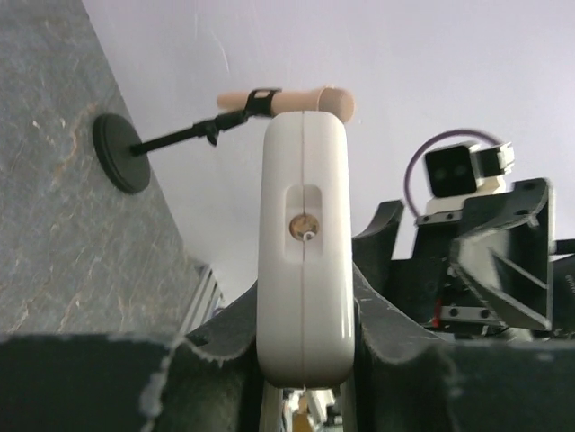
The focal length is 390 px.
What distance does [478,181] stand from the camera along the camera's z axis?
30.2 cm

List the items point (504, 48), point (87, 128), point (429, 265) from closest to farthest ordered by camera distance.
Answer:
point (429, 265) → point (87, 128) → point (504, 48)

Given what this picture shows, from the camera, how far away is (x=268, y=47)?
66.0 cm

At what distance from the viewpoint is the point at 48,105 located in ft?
1.446

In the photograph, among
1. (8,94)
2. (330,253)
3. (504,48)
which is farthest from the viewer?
(504,48)

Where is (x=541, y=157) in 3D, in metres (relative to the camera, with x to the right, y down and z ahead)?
(0.500, -0.116, 0.720)

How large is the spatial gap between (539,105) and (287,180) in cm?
80.2

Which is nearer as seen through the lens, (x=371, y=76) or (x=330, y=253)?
(x=330, y=253)

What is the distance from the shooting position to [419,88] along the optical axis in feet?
2.232

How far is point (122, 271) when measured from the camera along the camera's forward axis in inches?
19.58

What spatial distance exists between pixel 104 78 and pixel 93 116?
0.089 m

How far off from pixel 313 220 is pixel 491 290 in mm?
157

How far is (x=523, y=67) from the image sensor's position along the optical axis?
2.179 ft

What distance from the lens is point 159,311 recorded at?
1.828 ft

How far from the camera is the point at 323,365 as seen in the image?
0.219 ft

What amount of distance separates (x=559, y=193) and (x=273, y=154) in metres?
0.874

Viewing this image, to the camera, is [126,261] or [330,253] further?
[126,261]

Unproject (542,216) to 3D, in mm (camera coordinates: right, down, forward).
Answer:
(160, 0, 229)

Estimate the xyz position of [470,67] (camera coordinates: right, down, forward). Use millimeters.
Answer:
(328, -267, 666)

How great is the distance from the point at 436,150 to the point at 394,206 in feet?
0.194

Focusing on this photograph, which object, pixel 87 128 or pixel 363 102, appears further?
pixel 363 102

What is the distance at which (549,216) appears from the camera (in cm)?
22.7

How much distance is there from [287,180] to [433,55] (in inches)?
27.55
